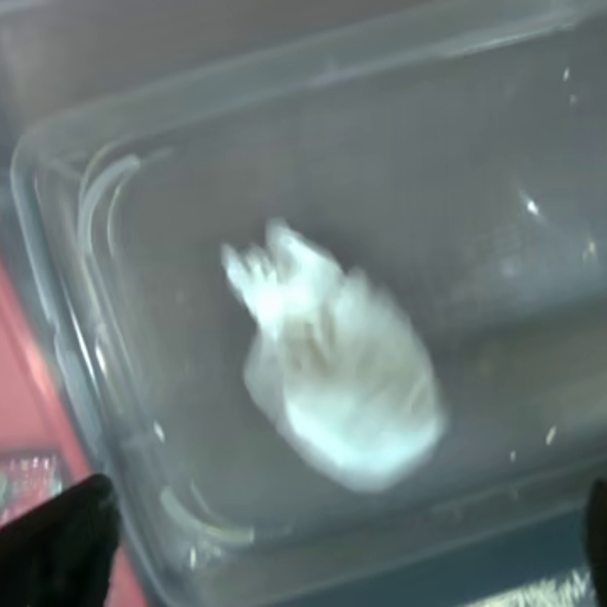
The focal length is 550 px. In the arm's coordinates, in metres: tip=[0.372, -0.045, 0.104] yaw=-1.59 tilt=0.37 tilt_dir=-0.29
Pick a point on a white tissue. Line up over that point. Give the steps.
White tissue: at (339, 371)
Spot straight below the gripper: (323, 377)
Offset right in the picture ≈ 0.006 m
Offset up in the picture ≈ 0.002 m
Picture right, in the arm's axes = (cos(yaw), sin(yaw)) = (cos(-1.59), sin(-1.59)) = (-0.019, -1.000)
Picture up, in the arm's axes = (-sin(yaw), cos(yaw)) = (1.000, -0.019)
Move = offset right * picture right + offset up * picture up = 0.006 * (-0.019, -1.000) + 0.002 * (1.000, -0.019) = (0.002, -0.006) m
New position = tip + move = (0.372, -0.045) + (0.002, -0.006) = (0.374, -0.051) m
Distance to move = sqrt(0.002^2 + (-0.006)^2) = 0.006 m
Lined up already (within 0.02 m)? 0.006 < 0.02, so yes
